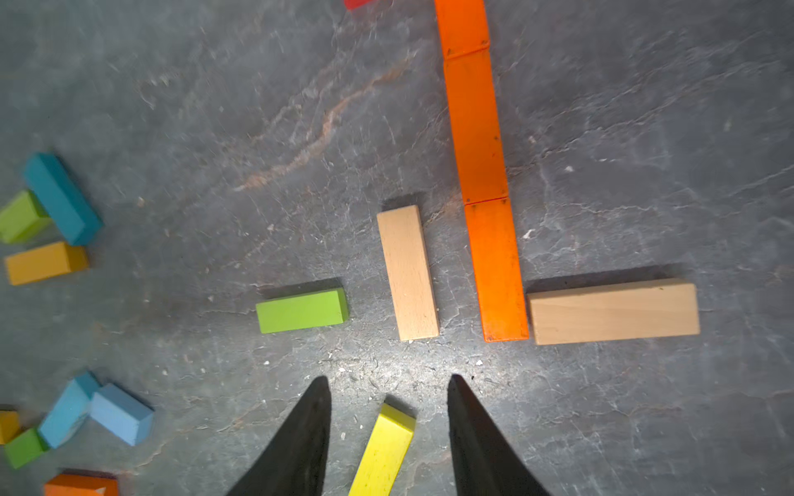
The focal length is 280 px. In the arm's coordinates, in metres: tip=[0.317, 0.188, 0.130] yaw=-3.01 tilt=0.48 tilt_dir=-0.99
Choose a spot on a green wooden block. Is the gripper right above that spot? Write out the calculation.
Green wooden block: pixel (318, 308)
Where the gripper would land: (425, 309)
Offset right in the image ~ -0.085 m
Offset up in the image ~ -0.005 m
Image right, in the arm's axes = (cos(yaw), sin(yaw)) = (cos(-3.01), sin(-3.01)) = (-0.991, -0.131)
Image up, in the arm's axes = (-sin(yaw), cos(yaw)) = (0.131, -0.991)
Move = offset right * image right + offset up * image up = -0.085 * (-0.991, -0.131) + (-0.005) * (0.131, -0.991) = (0.084, 0.016) m
New position = tip + move = (0.317, 0.188) + (0.084, 0.016) = (0.401, 0.204) m
Length of the move = sqrt(0.084**2 + 0.016**2) = 0.086 m
Lined up (within 0.02 m)? 0.086 >= 0.02, so no
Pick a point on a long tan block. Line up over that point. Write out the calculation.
Long tan block: pixel (651, 308)
Where the gripper would land: (425, 309)
Offset right in the image ~ 0.140 m
Offset up in the image ~ 0.010 m
Image right, in the arm's axes = (cos(yaw), sin(yaw)) = (cos(-3.01), sin(-3.01)) = (-0.991, -0.131)
Image up, in the arm's axes = (-sin(yaw), cos(yaw)) = (0.131, -0.991)
Move = offset right * image right + offset up * image up = 0.140 * (-0.991, -0.131) + 0.010 * (0.131, -0.991) = (-0.137, -0.028) m
New position = tip + move = (0.317, 0.188) + (-0.137, -0.028) = (0.180, 0.160) m
Length of the move = sqrt((-0.137)**2 + (-0.028)**2) = 0.140 m
Lined up before moving (within 0.02 m)? 0.140 >= 0.02, so no
